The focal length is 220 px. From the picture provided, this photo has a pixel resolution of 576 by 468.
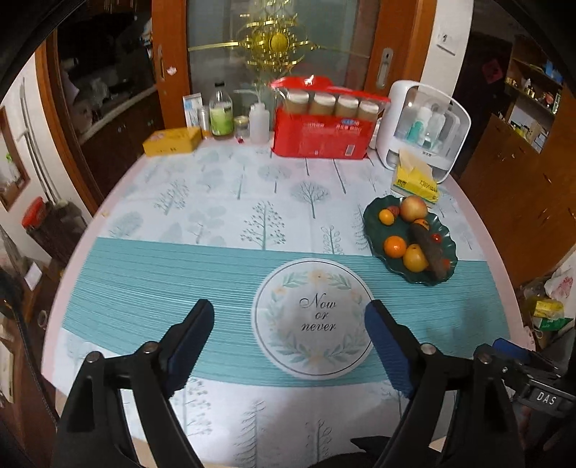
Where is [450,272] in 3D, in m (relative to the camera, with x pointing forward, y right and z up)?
(0.366, 0.342, -0.059)

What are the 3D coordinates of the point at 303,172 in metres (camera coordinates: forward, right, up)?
(0.562, 0.044, 0.190)

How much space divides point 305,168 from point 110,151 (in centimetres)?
140.8

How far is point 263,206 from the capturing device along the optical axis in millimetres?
470

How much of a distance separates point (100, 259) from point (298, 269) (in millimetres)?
422

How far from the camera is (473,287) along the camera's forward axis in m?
0.37

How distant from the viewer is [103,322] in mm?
275

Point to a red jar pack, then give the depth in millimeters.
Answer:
(322, 133), 534 millimeters

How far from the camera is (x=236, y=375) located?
0.27m

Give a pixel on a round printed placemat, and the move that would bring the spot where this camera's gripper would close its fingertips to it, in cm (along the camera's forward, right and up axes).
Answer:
(313, 317), offset (20.0, 4.2, -7.9)

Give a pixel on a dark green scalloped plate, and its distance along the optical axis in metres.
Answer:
[446, 240], 0.428 metres

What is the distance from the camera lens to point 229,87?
0.60 metres

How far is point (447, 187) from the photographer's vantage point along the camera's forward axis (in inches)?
24.15

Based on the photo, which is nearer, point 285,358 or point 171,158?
point 285,358

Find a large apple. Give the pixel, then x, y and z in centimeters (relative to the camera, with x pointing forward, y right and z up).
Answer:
[413, 208], at (42.8, 28.0, 7.9)

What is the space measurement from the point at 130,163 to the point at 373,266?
178.7cm

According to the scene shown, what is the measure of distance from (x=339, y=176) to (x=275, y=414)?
0.55 m

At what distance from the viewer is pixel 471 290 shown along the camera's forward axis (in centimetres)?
36.8

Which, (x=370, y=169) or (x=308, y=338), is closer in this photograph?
(x=308, y=338)

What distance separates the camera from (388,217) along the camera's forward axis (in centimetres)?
43.8

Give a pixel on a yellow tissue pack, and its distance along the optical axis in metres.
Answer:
[416, 180], 0.504 metres

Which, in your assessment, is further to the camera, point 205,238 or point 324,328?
point 205,238

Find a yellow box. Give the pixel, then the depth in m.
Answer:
(172, 141), 0.565 m
